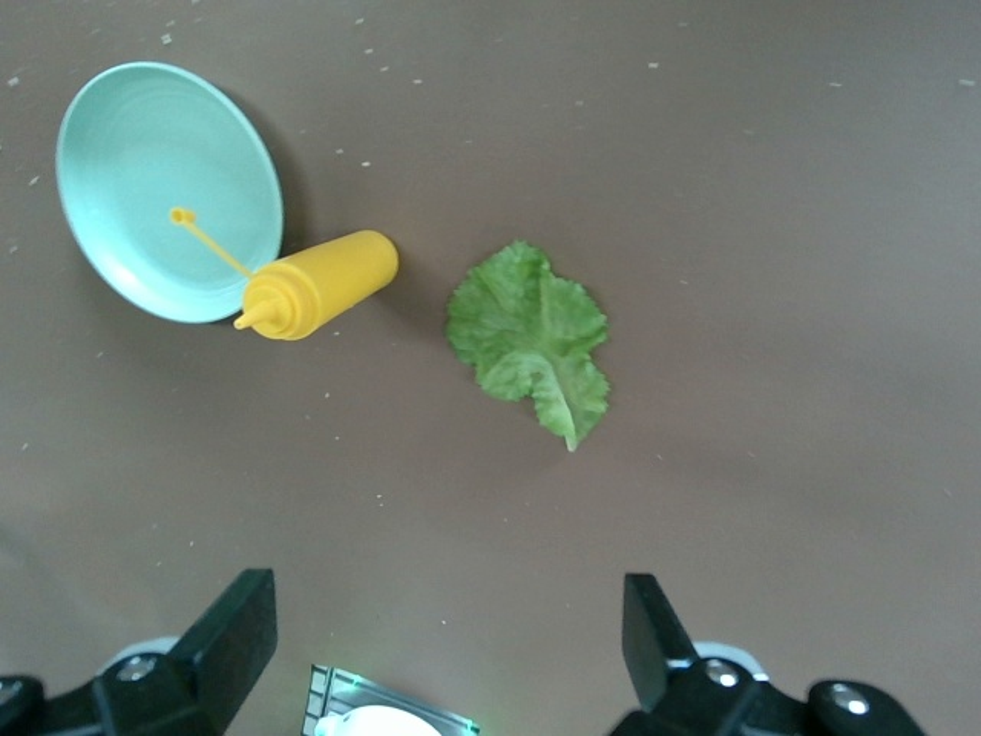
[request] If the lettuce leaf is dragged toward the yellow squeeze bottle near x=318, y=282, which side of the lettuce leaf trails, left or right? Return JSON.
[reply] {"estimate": "right"}
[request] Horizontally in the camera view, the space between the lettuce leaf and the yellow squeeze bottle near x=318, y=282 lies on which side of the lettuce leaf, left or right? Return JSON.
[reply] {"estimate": "left"}
